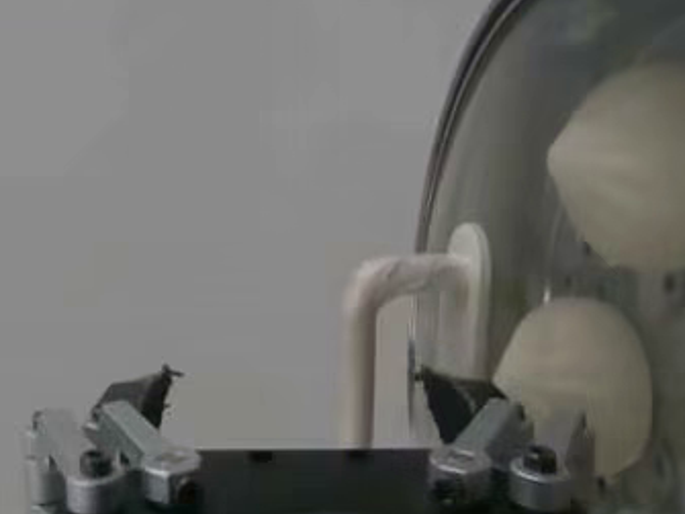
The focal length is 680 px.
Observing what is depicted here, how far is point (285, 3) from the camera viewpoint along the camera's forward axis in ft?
1.81

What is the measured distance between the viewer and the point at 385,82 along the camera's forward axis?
565mm

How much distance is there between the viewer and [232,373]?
516mm

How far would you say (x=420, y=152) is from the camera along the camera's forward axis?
1.861 feet

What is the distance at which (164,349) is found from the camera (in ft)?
1.67

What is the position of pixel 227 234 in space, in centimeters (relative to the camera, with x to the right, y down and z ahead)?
(-9.0, -1.8, 51.7)

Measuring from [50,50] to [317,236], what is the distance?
0.835 ft

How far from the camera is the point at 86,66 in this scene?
50.2 centimetres

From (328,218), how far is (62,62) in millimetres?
240

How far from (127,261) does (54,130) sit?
11.6 cm

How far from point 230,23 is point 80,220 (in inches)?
7.86

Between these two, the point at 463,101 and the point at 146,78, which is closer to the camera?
the point at 463,101

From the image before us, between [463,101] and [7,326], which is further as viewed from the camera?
[7,326]

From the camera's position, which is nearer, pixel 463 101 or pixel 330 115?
pixel 463 101

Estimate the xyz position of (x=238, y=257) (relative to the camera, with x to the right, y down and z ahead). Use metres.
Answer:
(-0.082, 0.000, 0.518)

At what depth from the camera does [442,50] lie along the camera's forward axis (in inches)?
22.90

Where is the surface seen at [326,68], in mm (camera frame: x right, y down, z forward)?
(-15, -155, 553)

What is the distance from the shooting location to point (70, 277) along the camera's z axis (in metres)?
0.50

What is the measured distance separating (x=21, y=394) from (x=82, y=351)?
0.06 m

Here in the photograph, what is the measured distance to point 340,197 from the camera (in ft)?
1.77

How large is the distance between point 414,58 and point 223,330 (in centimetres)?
27.6
